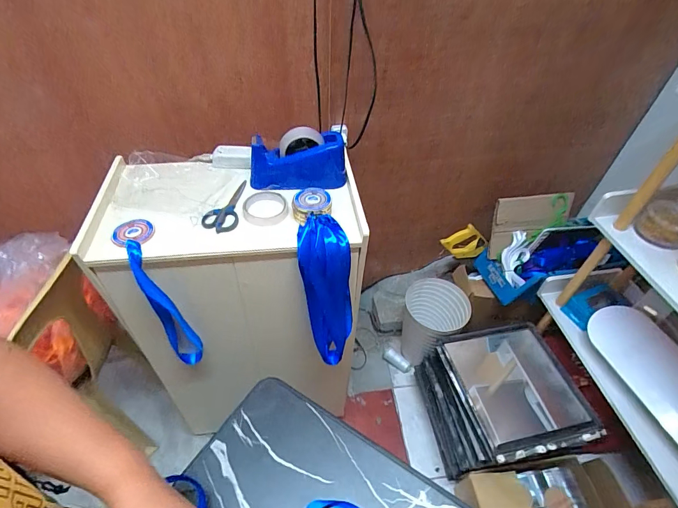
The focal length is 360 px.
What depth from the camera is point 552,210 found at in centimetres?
123.8

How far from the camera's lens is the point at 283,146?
79.0 centimetres

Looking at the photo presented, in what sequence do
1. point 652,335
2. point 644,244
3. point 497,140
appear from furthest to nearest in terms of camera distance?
point 497,140 → point 652,335 → point 644,244

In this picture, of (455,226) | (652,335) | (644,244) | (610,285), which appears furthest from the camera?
(455,226)

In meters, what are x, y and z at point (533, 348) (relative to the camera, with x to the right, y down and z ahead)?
(0.630, 0.307, 1.182)

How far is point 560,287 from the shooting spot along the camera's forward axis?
3.696ft

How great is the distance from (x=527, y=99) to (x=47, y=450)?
4.681 feet

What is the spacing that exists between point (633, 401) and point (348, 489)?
864 mm

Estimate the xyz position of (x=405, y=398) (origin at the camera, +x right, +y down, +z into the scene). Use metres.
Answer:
(0.248, 0.538, 1.358)

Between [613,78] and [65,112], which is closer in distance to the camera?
[65,112]

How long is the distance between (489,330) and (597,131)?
0.84 m

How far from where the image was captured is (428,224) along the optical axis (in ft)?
4.59

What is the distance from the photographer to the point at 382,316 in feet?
4.84

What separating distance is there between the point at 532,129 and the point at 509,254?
458 mm

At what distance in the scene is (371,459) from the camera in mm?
554

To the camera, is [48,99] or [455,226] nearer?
[48,99]

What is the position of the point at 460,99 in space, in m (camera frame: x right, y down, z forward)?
(0.364, -0.461, 1.091)

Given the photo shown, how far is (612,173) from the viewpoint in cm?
142.9

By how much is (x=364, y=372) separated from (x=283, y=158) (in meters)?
0.95

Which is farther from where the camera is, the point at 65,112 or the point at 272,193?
the point at 65,112

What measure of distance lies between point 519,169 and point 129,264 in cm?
131.2

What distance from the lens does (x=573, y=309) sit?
1148 millimetres

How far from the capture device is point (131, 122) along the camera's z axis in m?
1.11
